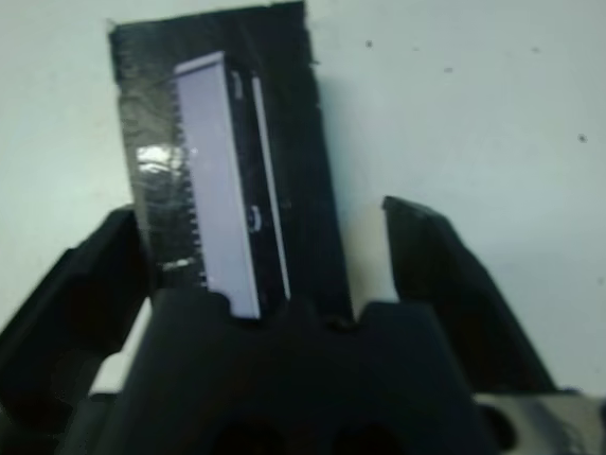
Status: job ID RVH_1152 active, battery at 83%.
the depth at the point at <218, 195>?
0.09 meters
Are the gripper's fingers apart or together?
The gripper's fingers are apart.
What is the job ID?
RVH_1152
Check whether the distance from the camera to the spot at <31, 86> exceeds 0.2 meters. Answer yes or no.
no
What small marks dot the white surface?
Specks
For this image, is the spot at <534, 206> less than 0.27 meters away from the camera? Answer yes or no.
yes
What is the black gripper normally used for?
It is used for grasping and holding objects.
